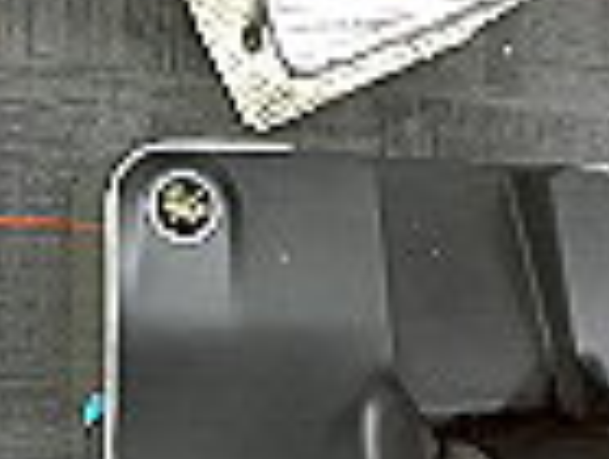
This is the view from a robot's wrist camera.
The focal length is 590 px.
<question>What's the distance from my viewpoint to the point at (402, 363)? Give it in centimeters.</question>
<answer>Estimated at 53.4 centimeters.</answer>
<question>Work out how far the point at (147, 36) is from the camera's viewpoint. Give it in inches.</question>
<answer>28.7 inches, roughly.</answer>
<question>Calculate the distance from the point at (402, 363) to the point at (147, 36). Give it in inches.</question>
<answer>Somewhere around 19.6 inches.</answer>
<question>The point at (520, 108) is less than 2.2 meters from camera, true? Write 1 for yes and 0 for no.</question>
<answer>1</answer>
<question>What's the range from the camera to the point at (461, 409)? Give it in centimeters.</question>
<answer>Roughly 53.9 centimeters from the viewpoint.</answer>
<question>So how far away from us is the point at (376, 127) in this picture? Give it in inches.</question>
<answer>33.5 inches, roughly.</answer>
